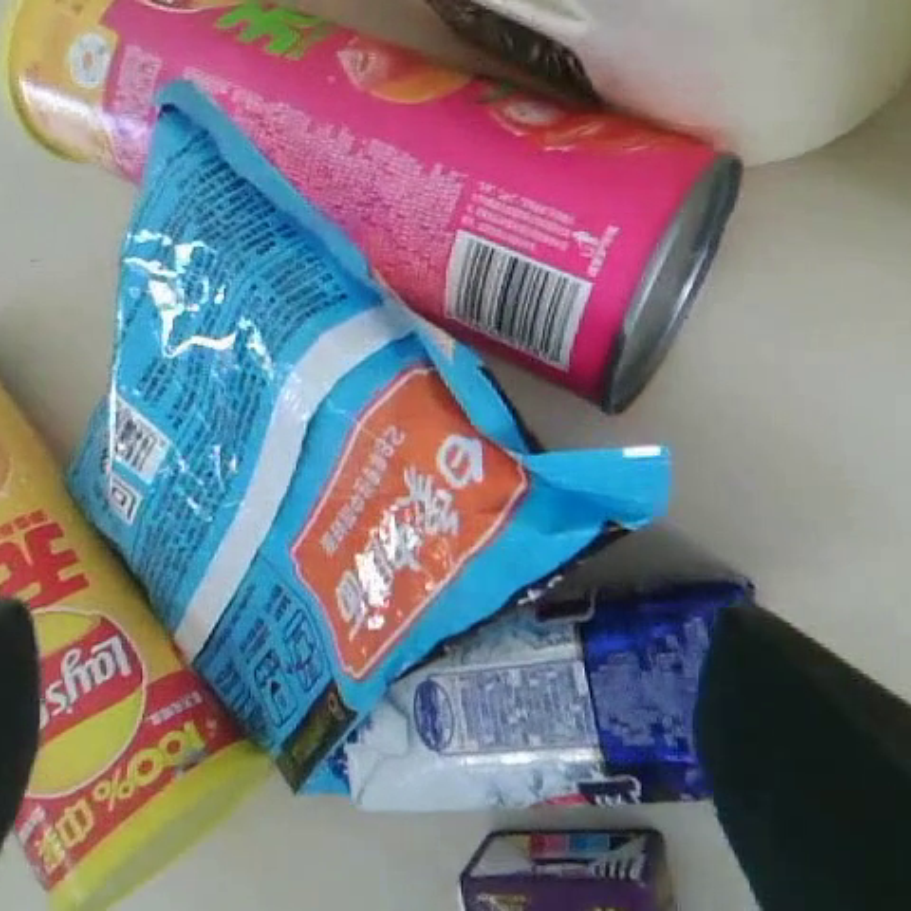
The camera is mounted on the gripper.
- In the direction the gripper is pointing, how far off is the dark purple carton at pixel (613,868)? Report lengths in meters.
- 0.078 m.
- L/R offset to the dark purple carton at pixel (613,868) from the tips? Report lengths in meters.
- 0.060 m right.
